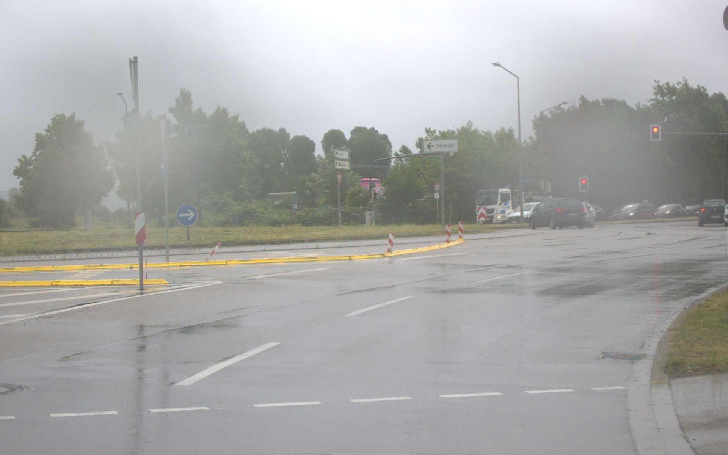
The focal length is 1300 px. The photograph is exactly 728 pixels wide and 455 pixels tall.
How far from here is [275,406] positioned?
31.3 ft

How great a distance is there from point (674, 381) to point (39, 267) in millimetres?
18191

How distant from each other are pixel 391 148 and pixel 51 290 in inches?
1013

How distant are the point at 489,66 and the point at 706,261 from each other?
122 ft

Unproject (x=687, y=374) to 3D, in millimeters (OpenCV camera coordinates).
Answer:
(2735, 1260, 10893)

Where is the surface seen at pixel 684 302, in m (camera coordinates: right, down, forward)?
(4.33, 1.06, 17.42)

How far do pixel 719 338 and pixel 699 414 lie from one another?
3998 millimetres

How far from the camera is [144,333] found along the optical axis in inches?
825

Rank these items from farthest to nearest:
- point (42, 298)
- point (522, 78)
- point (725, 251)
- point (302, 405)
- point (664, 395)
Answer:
point (522, 78) > point (42, 298) > point (664, 395) > point (302, 405) > point (725, 251)

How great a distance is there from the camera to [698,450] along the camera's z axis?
797 centimetres

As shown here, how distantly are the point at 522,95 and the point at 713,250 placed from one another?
37113 mm

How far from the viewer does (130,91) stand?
68.3 feet

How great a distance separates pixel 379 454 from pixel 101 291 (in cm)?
1361

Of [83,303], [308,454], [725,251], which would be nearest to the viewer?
[308,454]

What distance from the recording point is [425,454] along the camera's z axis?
777 cm

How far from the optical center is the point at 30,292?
20.3 m

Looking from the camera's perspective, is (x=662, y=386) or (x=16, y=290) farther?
(x=16, y=290)

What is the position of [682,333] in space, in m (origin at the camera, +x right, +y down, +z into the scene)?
(3.29, 1.13, 13.32)

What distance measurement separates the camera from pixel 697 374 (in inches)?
426

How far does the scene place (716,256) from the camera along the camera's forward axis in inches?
337

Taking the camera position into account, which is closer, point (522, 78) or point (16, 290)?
point (16, 290)

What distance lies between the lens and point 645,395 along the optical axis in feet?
33.6

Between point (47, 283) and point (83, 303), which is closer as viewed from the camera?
point (83, 303)
